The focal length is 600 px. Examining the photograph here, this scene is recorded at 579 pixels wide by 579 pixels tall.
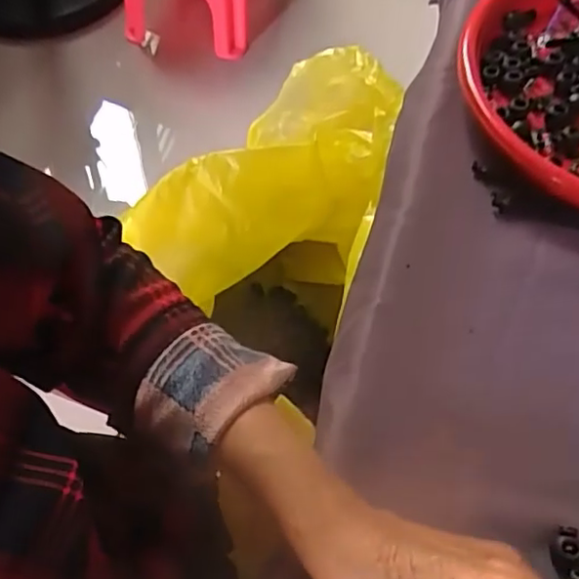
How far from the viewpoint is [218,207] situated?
0.602 meters

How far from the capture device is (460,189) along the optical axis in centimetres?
45.4

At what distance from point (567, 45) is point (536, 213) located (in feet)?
0.510

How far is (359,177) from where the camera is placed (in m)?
0.620

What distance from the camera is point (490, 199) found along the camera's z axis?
1.473ft

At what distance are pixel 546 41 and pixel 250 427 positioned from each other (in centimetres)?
40.2

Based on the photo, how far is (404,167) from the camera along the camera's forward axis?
1.578 ft

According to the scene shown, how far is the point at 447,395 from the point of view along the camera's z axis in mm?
367

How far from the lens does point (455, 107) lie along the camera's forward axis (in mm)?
499

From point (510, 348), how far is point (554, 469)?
78 millimetres

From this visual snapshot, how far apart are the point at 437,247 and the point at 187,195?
0.272 meters

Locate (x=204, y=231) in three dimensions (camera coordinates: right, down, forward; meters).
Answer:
(-0.090, -0.052, 0.624)

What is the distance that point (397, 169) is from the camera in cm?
48.3

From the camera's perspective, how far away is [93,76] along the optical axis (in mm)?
1358

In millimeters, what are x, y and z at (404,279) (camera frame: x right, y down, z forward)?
(73, -1, 412)

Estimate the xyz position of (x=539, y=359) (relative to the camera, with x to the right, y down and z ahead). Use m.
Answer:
(0.150, 0.048, 0.381)

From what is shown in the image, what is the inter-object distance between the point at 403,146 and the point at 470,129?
48 mm

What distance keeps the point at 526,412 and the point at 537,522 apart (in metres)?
0.066
